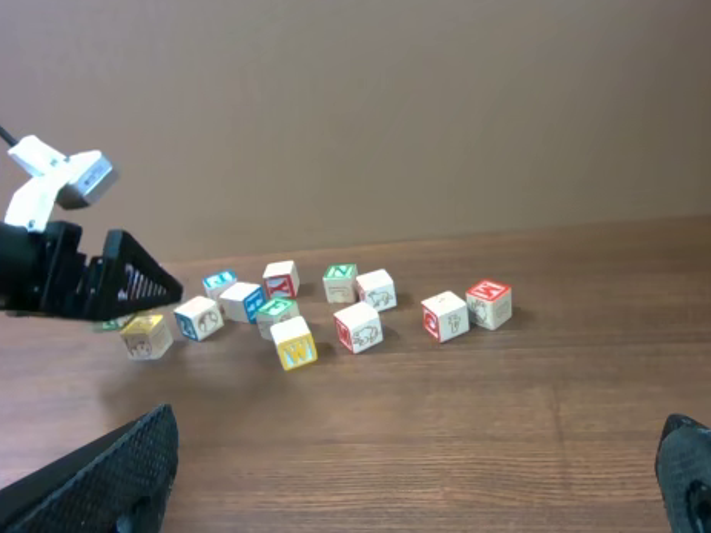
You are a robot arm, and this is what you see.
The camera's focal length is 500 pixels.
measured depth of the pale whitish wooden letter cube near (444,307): 430 millimetres
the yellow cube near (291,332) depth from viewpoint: 421 millimetres
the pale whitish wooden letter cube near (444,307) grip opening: 40 millimetres
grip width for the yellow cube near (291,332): 31 millimetres
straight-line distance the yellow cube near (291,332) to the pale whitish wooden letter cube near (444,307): 132 millimetres
